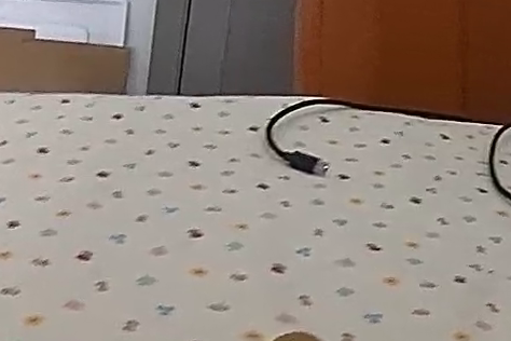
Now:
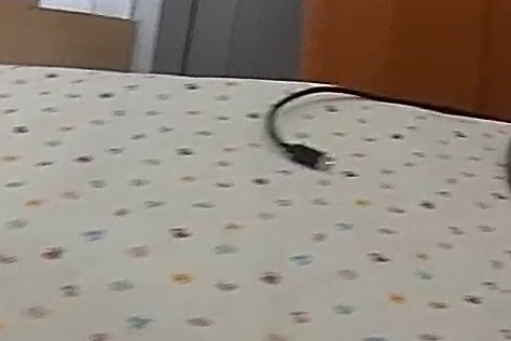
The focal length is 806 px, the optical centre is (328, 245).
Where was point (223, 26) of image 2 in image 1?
[215, 48]
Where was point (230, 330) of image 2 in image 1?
[242, 314]
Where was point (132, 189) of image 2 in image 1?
[147, 198]
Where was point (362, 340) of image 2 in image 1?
[361, 317]
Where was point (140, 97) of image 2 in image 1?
[148, 117]
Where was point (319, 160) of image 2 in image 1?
[315, 165]
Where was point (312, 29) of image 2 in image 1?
[302, 47]
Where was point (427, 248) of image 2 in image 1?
[416, 238]
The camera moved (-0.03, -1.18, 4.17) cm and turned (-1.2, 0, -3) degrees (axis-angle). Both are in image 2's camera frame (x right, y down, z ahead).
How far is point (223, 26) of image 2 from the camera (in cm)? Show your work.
Match in image 1: (215, 48)
Lens distortion: too large to triangulate
Estimated depth ≈ 167.8 cm
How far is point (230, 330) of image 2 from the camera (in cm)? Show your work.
Match in image 1: (242, 314)
Lens distortion: small
With the camera's turn undone = (242, 314) rotated by (1.2, 0, 3) degrees = (239, 292)
Parallax in y = 292 - 330 = -38 px
Pixels from centre = 292 - 245 = 47 px
Depth = (focal length × move down - pixels from centre × move ahead) / parallax = (806 × (-1.18) - 47 × 4.17) / (-38) = (-951.08 - 195.99) / (-38) = -1147.07 / (-38) = 30.2 cm
